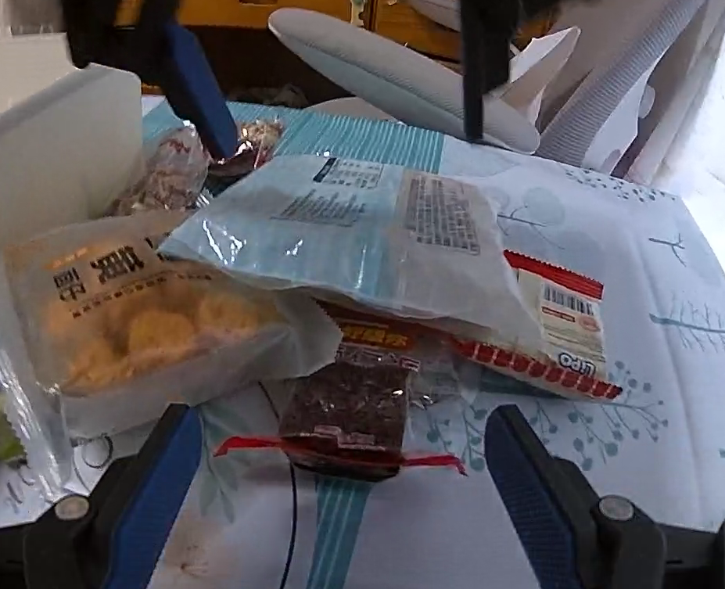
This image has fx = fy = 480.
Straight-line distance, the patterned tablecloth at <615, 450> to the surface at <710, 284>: 6.5 inches.
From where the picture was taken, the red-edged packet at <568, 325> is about 7.7 inches away.
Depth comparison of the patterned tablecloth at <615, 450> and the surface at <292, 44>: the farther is the surface at <292, 44>.
